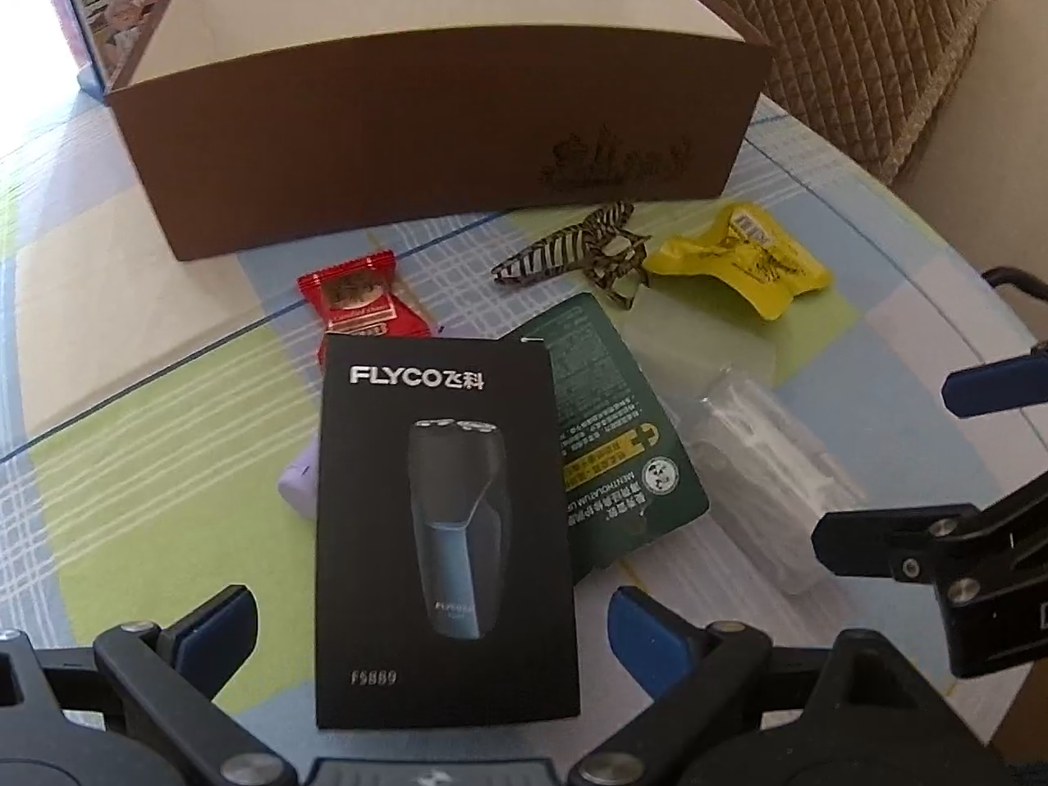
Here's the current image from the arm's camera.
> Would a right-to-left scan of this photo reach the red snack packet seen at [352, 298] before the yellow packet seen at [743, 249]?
No
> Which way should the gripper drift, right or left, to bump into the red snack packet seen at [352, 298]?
Left
